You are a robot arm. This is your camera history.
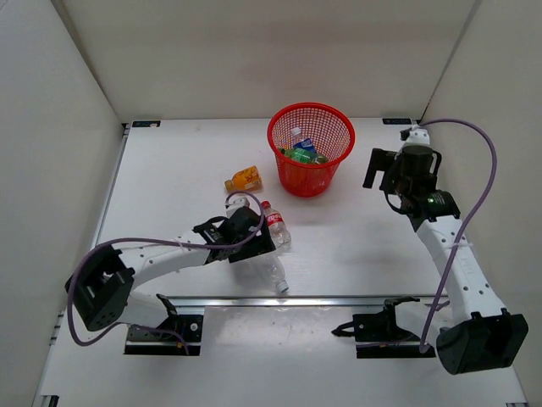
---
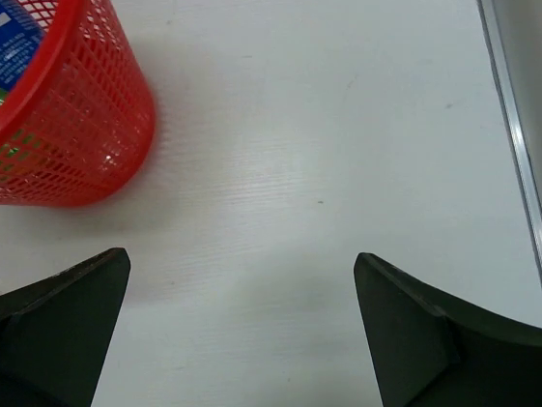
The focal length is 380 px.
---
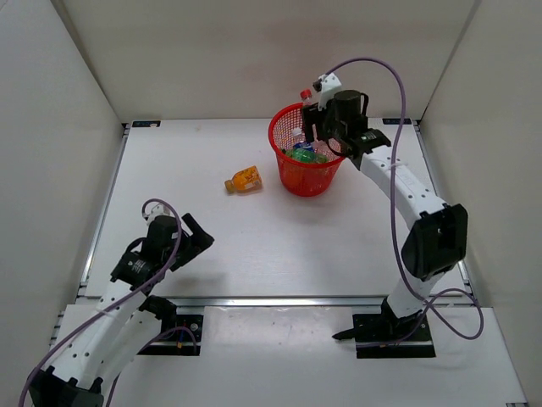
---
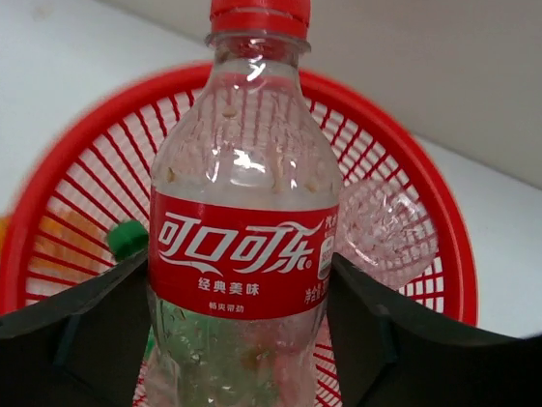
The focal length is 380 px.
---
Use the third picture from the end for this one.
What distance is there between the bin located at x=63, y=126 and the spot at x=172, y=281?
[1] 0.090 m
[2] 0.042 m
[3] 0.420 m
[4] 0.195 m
4
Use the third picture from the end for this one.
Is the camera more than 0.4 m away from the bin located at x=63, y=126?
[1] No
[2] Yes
1
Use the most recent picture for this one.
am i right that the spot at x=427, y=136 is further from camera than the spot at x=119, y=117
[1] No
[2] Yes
2
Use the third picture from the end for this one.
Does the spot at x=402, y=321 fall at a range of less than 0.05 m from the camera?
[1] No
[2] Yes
1
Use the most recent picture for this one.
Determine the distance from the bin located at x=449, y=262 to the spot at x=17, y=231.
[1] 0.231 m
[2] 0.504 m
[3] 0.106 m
1
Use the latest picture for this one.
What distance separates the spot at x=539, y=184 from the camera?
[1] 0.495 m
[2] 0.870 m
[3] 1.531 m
1
